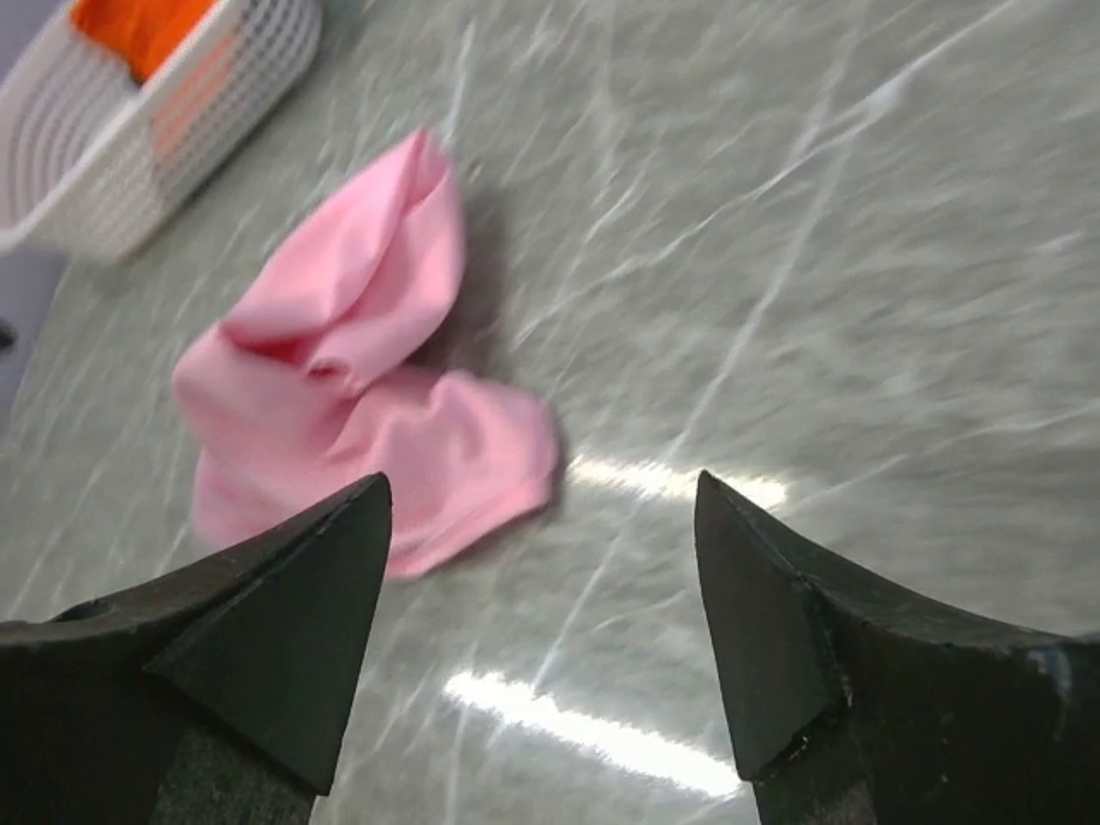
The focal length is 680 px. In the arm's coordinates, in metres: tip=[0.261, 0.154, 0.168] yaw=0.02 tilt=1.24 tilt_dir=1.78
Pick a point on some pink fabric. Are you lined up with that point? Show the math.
Pink fabric: at (299, 399)
Spot straight below the gripper: (743, 559)
Gap right in the picture ~ -0.190 m
Gap up in the picture ~ 0.078 m
Picture right, in the arm's axes = (cos(yaw), sin(yaw)) = (cos(0.02), sin(0.02)) = (1.000, 0.020)
Picture up, in the arm's axes = (-sin(yaw), cos(yaw)) = (-0.020, 1.000)
Move = gap right * picture right + gap up * picture up = -0.190 * (1.000, 0.020) + 0.078 * (-0.020, 1.000) = (-0.192, 0.074) m
New position = tip + move = (0.261, 0.154) + (-0.192, 0.074) = (0.069, 0.228) m
Distance to move = sqrt((-0.192)**2 + 0.074**2) = 0.206 m
Lined up (within 0.02 m)? 0.206 >= 0.02, so no
